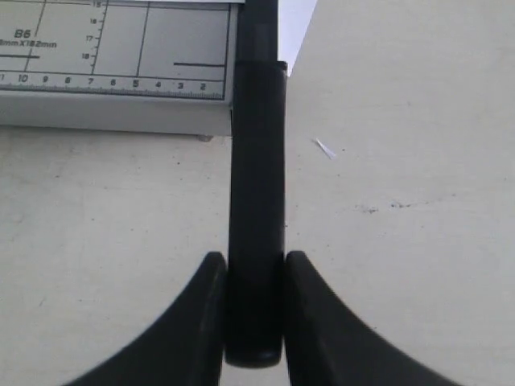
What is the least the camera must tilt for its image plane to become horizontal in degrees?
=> 17
